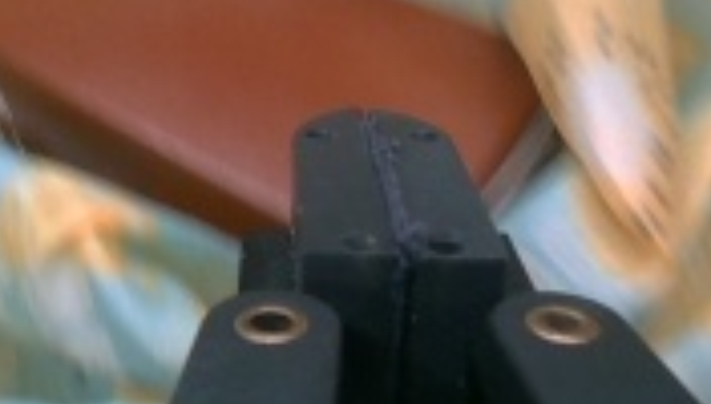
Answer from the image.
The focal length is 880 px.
Prompt: Tell me the distance from the viewpoint to the box @ [163, 42].
Response: The photo places the box @ [163, 42] at a depth of 6.3 inches.

Prompt: Tell me the distance from the viewpoint to the spot at [482, 272].
Response: The photo places the spot at [482, 272] at a depth of 3.1 inches.

Prompt: Tell me the distance from the viewpoint to the spot at [14, 82].
Response: The photo places the spot at [14, 82] at a depth of 6.3 inches.

Prompt: Tell me the distance from the viewpoint to the spot at [14, 107].
Response: The photo places the spot at [14, 107] at a depth of 6.5 inches.

